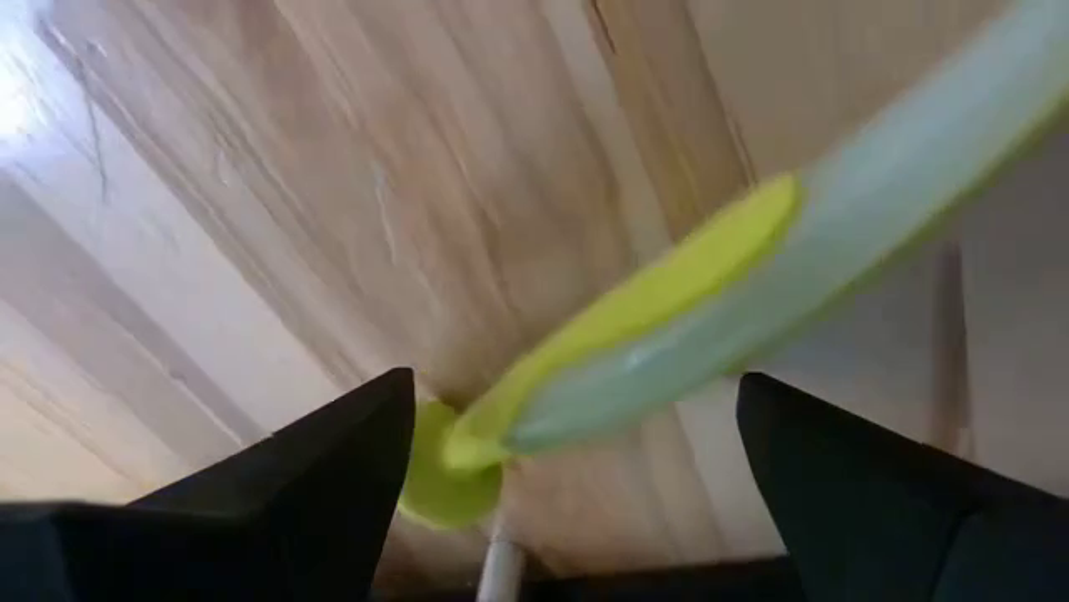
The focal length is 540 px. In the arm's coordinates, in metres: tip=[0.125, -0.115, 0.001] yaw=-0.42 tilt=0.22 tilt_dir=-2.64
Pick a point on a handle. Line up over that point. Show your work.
Handle: at (702, 301)
Going straight down, the gripper lands at: (587, 400)
Error right in the image ≈ 0.016 m
Error up in the image ≈ 0.033 m
Image right, in the arm's axes = (cos(yaw), sin(yaw)) = (cos(-0.42), sin(-0.42)) = (0.913, -0.408)
Image up, in the arm's axes = (-sin(yaw), cos(yaw)) = (0.408, 0.913)
Move = error right × image right + error up × image up = 0.016 × (0.913, -0.408) + 0.033 × (0.408, 0.913) = (0.028, 0.024) m
Goal = tip + move = (0.125, -0.115) + (0.028, 0.024) = (0.153, -0.091) m
Distance to move = √(0.028² + 0.024²) = 0.037 m
Lined up to begin with (within 0.02 m)? 0.037 ≥ 0.02, so no
